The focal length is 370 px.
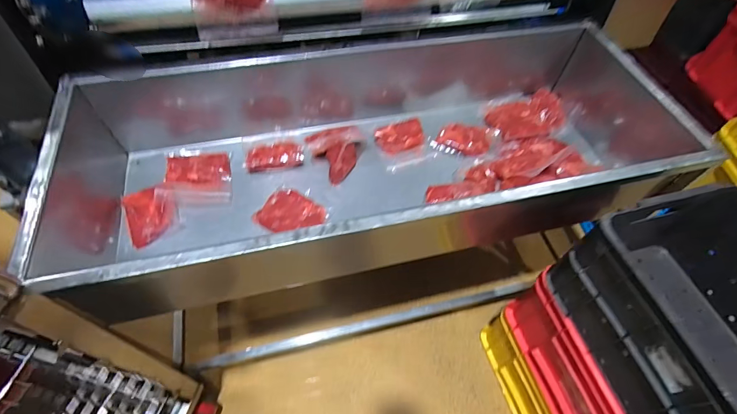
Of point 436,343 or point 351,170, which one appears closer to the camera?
point 351,170

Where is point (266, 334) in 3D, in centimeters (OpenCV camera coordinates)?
(-35.8, 45.0, 129.9)

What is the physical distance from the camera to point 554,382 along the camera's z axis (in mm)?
899

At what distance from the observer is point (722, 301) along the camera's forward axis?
0.799 metres

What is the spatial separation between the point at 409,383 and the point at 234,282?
68.4 cm

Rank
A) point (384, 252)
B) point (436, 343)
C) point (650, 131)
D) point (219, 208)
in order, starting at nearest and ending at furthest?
point (219, 208), point (650, 131), point (436, 343), point (384, 252)

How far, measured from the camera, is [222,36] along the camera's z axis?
0.827 meters

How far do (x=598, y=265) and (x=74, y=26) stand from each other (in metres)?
1.156

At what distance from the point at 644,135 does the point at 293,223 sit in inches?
39.79

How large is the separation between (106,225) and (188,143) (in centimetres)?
29.8

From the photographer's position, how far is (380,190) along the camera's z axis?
0.967 meters

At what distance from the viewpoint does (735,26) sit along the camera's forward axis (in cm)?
141.7

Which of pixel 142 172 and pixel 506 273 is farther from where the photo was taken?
pixel 506 273

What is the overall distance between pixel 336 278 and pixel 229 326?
0.402 meters

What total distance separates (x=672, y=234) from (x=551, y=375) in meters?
0.442

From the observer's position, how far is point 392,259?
4.656 feet

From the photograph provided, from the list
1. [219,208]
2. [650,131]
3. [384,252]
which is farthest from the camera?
[384,252]

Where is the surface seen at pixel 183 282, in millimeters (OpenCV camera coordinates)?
(-613, 251, 1233)

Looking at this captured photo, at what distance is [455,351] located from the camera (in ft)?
4.034

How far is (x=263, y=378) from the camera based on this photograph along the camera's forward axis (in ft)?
3.782

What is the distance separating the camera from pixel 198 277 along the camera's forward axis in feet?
4.133

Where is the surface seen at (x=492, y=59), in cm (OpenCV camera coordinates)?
(38.3, -45.3, 114.3)

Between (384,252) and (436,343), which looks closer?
(436,343)
